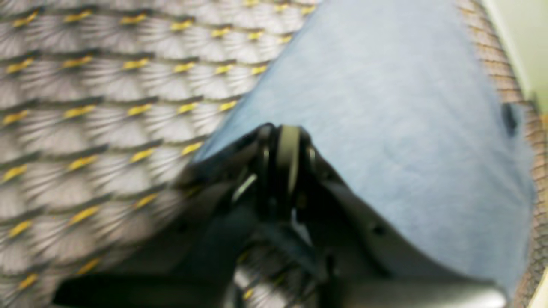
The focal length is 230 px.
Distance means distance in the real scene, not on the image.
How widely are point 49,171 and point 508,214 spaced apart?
0.584m

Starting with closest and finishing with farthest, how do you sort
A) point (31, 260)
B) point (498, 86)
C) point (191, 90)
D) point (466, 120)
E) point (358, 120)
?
point (31, 260) → point (191, 90) → point (358, 120) → point (466, 120) → point (498, 86)

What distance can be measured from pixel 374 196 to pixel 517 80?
1.704ft

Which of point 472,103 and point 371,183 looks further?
point 472,103

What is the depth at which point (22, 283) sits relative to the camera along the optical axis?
0.110m

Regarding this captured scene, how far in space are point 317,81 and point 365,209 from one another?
0.549 feet

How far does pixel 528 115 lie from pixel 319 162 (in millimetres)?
662

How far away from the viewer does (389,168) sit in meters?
0.253

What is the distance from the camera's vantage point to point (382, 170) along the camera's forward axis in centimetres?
24.7

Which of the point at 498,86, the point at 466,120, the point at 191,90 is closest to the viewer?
the point at 191,90

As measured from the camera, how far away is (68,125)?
0.124m

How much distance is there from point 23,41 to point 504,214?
1.950 feet

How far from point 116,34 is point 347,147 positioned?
0.198 metres

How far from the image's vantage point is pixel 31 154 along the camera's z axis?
0.116m

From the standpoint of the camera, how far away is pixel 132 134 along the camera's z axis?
0.139 m

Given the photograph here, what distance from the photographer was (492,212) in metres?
0.360

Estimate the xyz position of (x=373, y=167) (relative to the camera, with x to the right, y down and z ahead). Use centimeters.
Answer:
(9.8, 1.2, 24.1)

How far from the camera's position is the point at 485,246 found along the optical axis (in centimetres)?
33.7

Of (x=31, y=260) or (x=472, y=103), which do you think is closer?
(x=31, y=260)

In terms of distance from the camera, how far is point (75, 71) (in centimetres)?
12.8

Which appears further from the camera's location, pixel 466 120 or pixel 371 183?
pixel 466 120

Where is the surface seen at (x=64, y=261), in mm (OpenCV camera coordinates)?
(-111, 55, 119)

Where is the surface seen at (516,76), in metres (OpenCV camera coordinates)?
(0.504, -0.168, 0.483)
